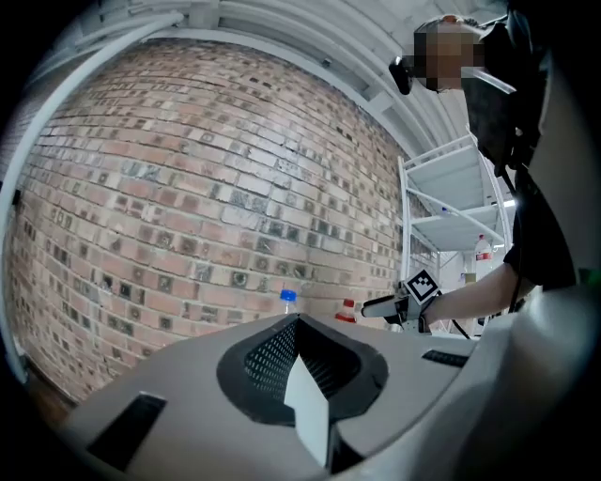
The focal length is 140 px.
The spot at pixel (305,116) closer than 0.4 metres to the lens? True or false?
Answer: false
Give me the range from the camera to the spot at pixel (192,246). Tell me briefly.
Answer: The spot at pixel (192,246) sits 34.9 centimetres from the camera.
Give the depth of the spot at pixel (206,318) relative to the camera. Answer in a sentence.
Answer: Looking through the camera, the spot at pixel (206,318) is about 34.1 centimetres away.
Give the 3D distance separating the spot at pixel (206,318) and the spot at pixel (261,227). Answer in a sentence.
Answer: The Euclidean distance from the spot at pixel (206,318) to the spot at pixel (261,227) measures 33.0 centimetres.
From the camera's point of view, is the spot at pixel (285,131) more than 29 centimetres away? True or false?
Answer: true
